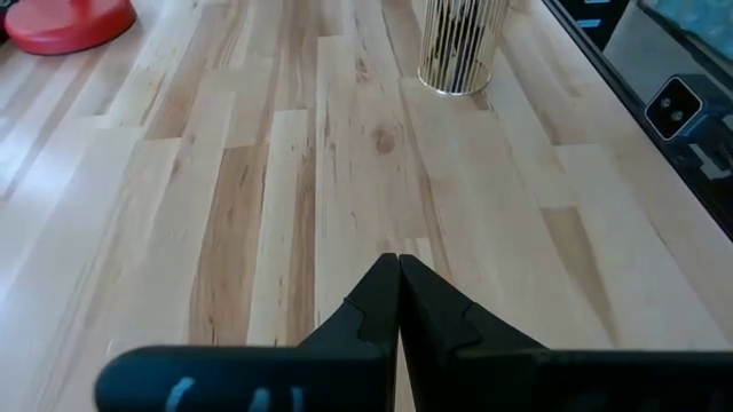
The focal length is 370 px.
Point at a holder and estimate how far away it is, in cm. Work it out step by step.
Pixel: (460, 42)
Edge pixels: (421, 40), (495, 49)
Size in pixels = √((495 - 421)² + (49 - 40)²) = 75 px
Real size ≈ 7.5 cm
Distance = focal length · real size / size in pixels = 370 · 7.5 / 75 = 37.0 cm
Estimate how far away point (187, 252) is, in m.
0.284
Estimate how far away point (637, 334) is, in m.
0.240
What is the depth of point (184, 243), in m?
0.289
